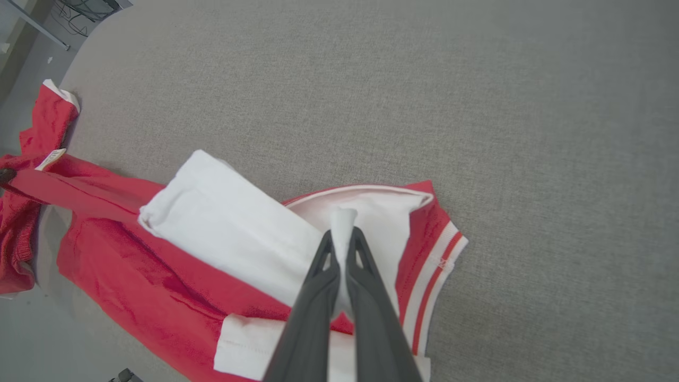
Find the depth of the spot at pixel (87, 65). 40.5 cm.
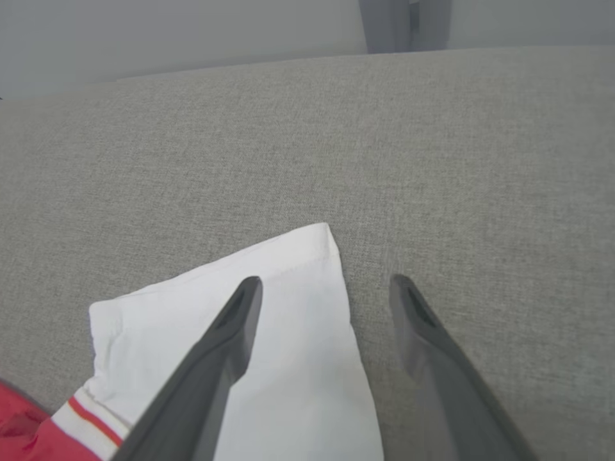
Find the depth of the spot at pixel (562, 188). 12.0 cm.
